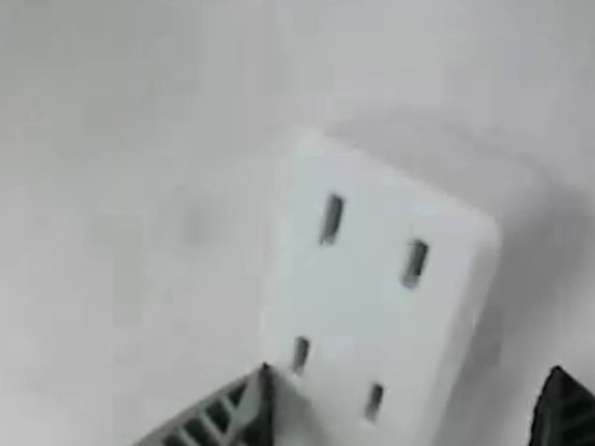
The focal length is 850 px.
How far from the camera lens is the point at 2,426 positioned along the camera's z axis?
155 mm

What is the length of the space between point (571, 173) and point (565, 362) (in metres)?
0.034

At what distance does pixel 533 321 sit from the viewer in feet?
0.462

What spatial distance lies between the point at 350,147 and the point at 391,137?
0.039ft

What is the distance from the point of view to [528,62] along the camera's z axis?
12.7cm

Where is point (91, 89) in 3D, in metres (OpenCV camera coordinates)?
(-0.032, -0.021, 0.135)

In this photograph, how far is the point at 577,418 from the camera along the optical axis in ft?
0.359

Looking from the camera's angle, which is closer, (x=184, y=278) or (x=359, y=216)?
(x=359, y=216)

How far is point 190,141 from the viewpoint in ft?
0.446

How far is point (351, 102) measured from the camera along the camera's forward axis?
131 millimetres

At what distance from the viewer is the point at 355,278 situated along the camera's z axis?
122 millimetres

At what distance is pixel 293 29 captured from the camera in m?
0.128

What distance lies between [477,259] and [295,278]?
0.098ft

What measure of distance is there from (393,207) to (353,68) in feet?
0.084

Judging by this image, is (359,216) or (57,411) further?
(57,411)

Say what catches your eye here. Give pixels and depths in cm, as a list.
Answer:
- white outlet socket [383,298]: 12.0 cm

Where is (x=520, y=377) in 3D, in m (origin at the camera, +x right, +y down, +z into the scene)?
(0.039, 0.027, 0.145)

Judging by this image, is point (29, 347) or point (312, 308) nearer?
point (312, 308)
